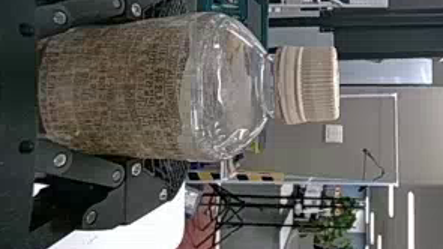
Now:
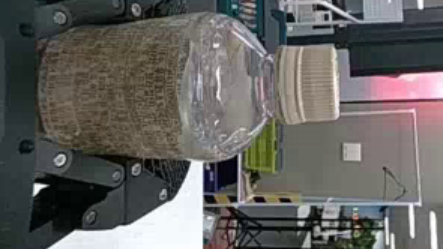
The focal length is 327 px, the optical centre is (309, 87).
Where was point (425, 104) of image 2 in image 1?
[407, 89]
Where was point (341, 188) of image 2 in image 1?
[323, 168]
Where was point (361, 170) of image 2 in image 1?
[342, 151]
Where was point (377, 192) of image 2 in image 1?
[357, 173]
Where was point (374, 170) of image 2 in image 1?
[354, 152]
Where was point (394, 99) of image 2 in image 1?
[377, 83]
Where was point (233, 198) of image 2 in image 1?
[216, 175]
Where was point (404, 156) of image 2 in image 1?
[384, 139]
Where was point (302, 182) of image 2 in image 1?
[285, 161]
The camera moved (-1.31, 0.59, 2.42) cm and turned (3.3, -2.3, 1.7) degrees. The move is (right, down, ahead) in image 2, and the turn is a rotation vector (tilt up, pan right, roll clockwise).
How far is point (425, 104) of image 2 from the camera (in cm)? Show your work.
Same point in image 1: (407, 89)
Lens distortion: small
Without the rotation = (407, 89) rotated by (-3.3, 2.3, -1.7) degrees = (422, 105)
Shift in x = 422 - 425 = -3 px, too small to triangulate
Estimated depth ≈ 228.1 cm
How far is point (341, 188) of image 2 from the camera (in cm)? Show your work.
Same point in image 1: (323, 168)
Lens distortion: small
Without the rotation = (323, 168) rotated by (-3.3, 2.3, -1.7) degrees = (339, 188)
Shift in x = 339 - 341 = -2 px, too small to triangulate
Estimated depth ≈ 228.1 cm
